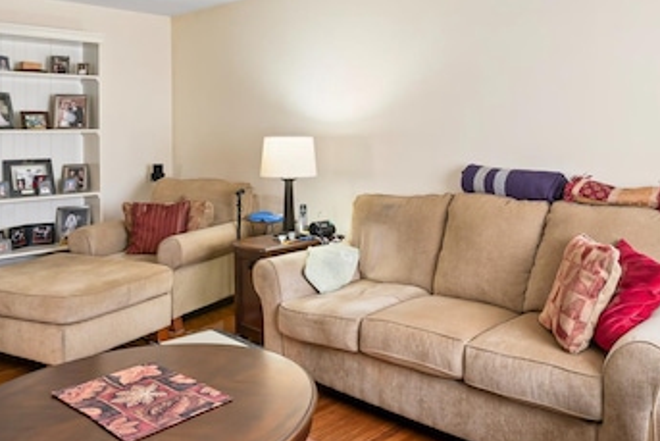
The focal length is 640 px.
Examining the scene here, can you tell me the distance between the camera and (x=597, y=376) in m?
2.08

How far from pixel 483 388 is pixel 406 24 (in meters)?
2.31

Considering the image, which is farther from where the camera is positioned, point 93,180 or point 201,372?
point 93,180

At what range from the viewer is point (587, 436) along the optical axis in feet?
6.97

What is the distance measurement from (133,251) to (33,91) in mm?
1536

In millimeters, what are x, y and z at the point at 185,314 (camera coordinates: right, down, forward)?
(-988, 659, 4480)

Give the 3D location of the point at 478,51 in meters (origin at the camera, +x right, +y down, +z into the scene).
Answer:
(0.81, -0.92, 3.47)

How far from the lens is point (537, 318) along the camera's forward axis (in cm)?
269

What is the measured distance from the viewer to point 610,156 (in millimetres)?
2984

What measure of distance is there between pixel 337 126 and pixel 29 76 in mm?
2320

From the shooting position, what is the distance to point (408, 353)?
2.64m

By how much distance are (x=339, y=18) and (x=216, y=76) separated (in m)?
1.43

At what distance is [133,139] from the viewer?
217 inches

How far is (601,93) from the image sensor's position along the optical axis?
9.85 feet

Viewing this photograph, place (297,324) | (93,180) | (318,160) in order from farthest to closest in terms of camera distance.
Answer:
(93,180) > (318,160) > (297,324)

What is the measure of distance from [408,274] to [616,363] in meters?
1.50

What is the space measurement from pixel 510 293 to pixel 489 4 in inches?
61.6

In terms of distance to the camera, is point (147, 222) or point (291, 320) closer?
point (291, 320)

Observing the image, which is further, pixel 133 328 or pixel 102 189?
pixel 102 189

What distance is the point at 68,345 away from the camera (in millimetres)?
3466

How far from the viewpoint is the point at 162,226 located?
4.51 metres

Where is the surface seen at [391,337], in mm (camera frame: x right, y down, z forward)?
(268, 507, 2705)

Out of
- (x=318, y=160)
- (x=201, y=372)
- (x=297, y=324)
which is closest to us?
(x=201, y=372)
